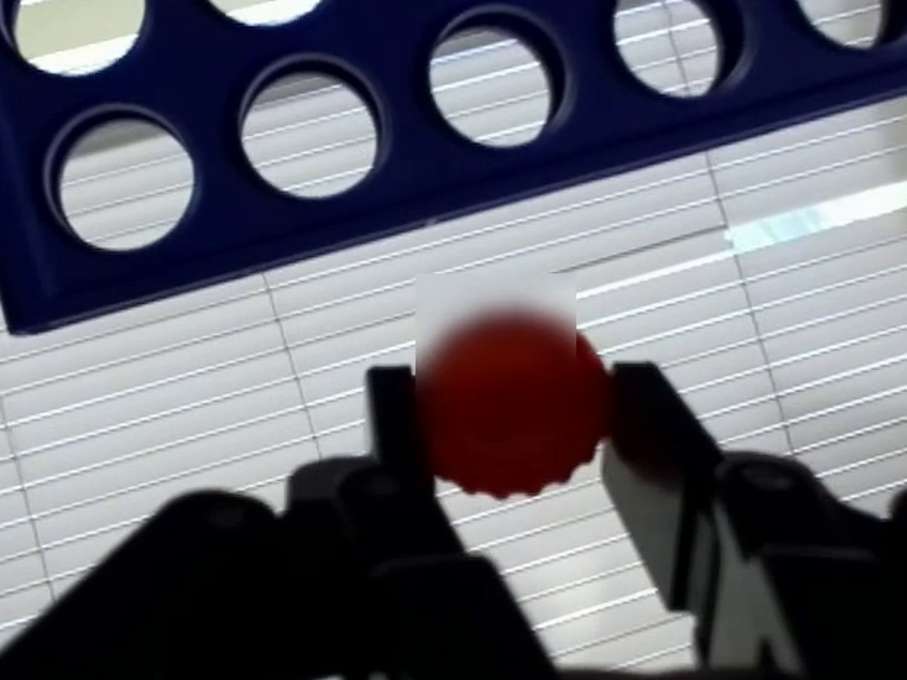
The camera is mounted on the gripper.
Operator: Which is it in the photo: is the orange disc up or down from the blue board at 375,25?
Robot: down
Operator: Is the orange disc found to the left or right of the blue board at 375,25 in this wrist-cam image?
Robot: right
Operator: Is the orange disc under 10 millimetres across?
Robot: No.
